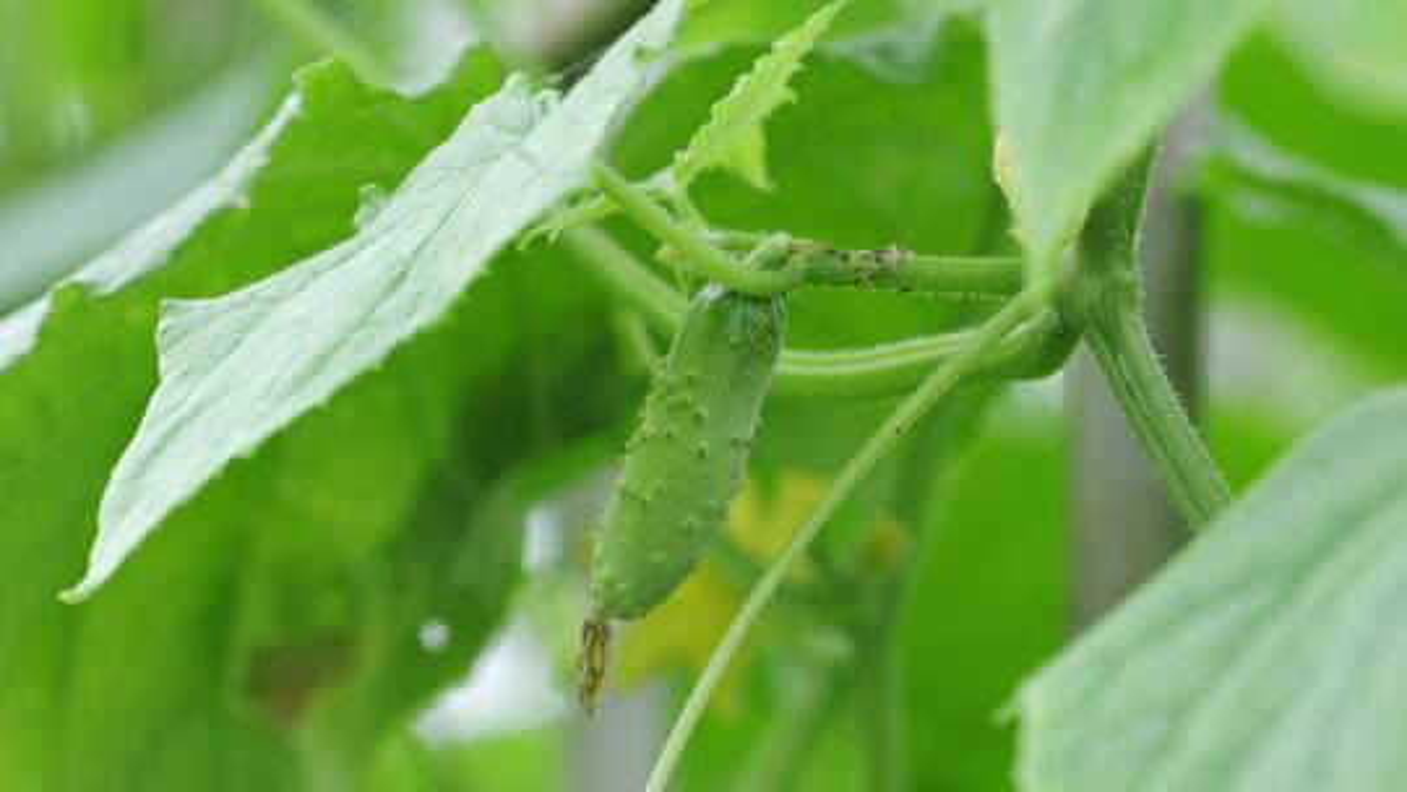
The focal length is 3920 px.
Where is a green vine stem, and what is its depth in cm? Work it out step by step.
Location: (832, 363)
Opposite edges: (561, 238), (1056, 368)
Size in the image = √((1056 − 561)² + (368 − 238)²) = 512 px
Physical size ≈ 9.3 cm
Depth = focal length × physical size ÷ size in the image = 3920 × 9.3 ÷ 512 = 71.2 cm
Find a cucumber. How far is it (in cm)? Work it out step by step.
Location: (686, 452)
Opposite edges: (618, 618), (751, 298)
Size in the image = √((751 − 618)² + (618 − 298)²) = 347 px
Physical size ≈ 5.8 cm
Depth = focal length × physical size ÷ size in the image = 3920 × 5.8 ÷ 347 = 65.5 cm
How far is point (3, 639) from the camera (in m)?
0.86
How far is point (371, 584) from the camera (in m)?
0.93
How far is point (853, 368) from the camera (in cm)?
71.3
